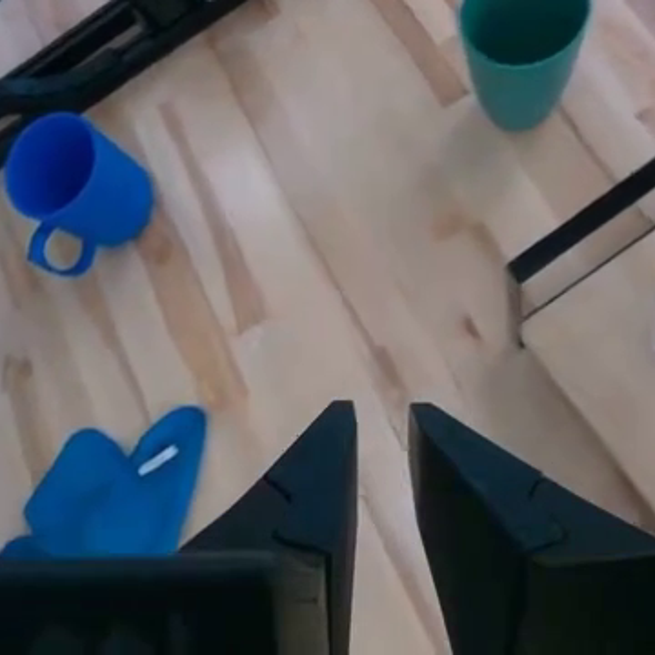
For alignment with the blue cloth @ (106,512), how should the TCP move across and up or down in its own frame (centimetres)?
19.2 cm left and 24.1 cm down.
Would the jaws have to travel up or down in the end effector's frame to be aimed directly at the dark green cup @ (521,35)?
Up.
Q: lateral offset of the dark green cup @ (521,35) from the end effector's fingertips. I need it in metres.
0.114 m right.
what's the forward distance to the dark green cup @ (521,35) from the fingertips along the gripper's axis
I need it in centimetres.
35.4 cm.
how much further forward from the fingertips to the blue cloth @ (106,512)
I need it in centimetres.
28.2 cm.
